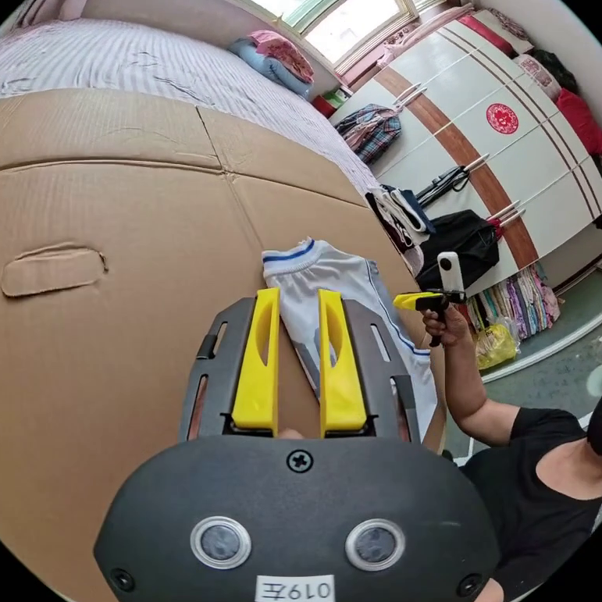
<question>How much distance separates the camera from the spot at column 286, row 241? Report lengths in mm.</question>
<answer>Approx. 493 mm</answer>
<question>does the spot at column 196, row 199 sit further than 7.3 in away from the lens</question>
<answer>Yes</answer>
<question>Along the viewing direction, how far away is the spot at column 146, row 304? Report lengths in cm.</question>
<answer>Approx. 24.0 cm</answer>
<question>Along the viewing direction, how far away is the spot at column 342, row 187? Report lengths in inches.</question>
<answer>Approx. 39.5 in</answer>
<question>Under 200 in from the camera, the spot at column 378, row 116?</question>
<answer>Yes</answer>
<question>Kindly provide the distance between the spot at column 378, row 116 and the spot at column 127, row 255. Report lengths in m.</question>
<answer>Approx. 3.478 m</answer>
